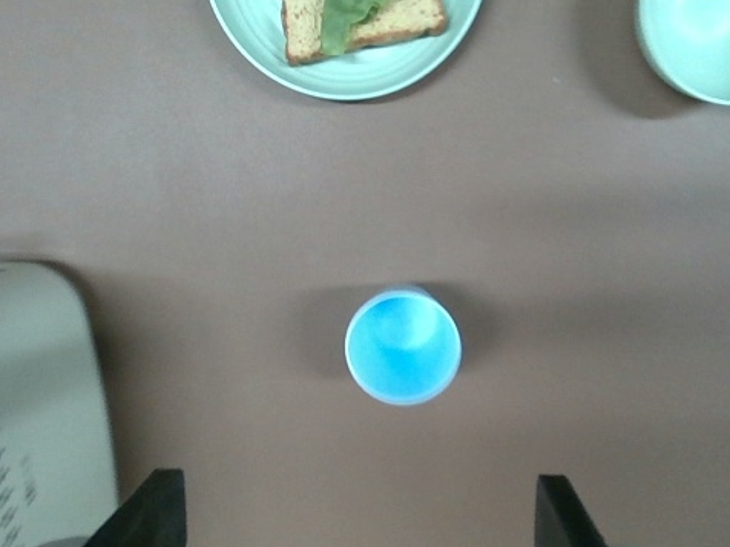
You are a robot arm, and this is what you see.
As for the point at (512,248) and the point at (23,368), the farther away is the point at (512,248).
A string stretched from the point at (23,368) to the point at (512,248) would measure 35 centimetres.
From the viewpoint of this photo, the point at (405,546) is 52 centimetres away.
